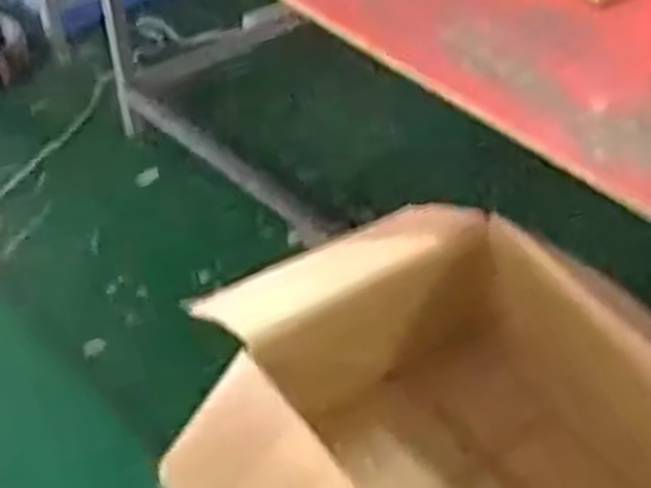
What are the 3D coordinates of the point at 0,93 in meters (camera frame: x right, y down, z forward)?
(-0.851, -0.395, 2.690)

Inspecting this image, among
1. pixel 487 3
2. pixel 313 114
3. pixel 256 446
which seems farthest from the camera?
pixel 313 114

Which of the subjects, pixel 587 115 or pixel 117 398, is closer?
pixel 587 115

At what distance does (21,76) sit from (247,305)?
1305mm

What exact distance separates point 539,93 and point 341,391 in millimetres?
575

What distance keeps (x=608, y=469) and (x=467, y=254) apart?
16.10 inches

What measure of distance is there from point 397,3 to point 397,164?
0.44 meters

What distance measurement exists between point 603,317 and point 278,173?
4.236 feet

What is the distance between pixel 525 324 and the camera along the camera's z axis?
5.179 feet

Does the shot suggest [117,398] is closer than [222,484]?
No

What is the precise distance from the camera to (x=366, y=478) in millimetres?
1573

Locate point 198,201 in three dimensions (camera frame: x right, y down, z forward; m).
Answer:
(-0.333, -0.112, 2.661)

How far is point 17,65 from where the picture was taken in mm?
2618

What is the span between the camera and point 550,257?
1516mm

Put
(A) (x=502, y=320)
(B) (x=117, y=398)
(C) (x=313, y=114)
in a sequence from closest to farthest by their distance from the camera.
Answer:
(A) (x=502, y=320), (B) (x=117, y=398), (C) (x=313, y=114)

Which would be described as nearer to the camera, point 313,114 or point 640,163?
point 640,163

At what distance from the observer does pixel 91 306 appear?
2.38m

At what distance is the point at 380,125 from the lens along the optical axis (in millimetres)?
2388

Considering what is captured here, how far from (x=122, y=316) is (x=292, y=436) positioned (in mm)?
1047

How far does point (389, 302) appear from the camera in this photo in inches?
62.16

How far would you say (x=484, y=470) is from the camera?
1477mm

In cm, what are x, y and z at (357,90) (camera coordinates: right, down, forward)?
(8.1, -37.2, 240.7)

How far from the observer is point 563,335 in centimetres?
152.3
